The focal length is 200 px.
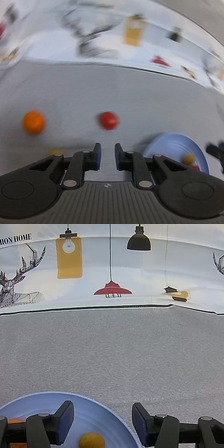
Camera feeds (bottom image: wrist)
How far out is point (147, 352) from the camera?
32.4 cm

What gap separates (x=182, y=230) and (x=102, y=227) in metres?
0.20

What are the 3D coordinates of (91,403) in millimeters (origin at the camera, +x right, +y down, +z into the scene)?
(-24, 79, 228)

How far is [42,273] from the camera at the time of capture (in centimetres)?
47.9

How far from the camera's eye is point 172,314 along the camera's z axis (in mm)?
397

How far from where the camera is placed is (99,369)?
0.30 metres

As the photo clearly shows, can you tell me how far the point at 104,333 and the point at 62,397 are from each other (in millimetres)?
150

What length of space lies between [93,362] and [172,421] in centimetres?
22.4

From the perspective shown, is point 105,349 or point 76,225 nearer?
point 105,349

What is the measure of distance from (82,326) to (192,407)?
230 mm

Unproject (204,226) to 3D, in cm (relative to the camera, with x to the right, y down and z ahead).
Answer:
(23.8, -28.8, 43.3)

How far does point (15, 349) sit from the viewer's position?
12.54 inches

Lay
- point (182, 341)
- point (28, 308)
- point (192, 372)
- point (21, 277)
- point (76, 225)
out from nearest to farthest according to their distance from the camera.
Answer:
1. point (192, 372)
2. point (182, 341)
3. point (28, 308)
4. point (76, 225)
5. point (21, 277)

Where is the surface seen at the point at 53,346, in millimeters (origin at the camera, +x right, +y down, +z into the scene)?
(-97, 16, 327)

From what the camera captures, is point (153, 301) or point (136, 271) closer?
point (153, 301)

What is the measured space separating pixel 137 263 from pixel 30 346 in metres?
0.33

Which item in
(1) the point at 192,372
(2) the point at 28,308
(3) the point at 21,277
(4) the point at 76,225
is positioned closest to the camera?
(1) the point at 192,372

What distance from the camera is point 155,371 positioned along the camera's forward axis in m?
0.30

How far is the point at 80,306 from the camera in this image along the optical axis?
408 mm

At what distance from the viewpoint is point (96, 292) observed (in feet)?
1.46

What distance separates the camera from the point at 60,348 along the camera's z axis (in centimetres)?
32.5

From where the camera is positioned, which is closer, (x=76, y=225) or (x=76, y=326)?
(x=76, y=326)

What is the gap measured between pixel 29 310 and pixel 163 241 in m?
0.36
